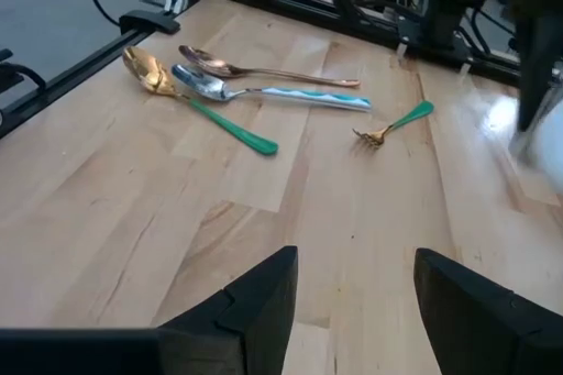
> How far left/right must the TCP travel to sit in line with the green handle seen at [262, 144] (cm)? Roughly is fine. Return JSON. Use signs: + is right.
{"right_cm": -6}
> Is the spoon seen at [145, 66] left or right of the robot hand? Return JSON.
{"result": "left"}
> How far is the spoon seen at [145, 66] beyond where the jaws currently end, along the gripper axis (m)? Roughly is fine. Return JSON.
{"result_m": 0.22}
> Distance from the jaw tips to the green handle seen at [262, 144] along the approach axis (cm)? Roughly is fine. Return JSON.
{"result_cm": 18}
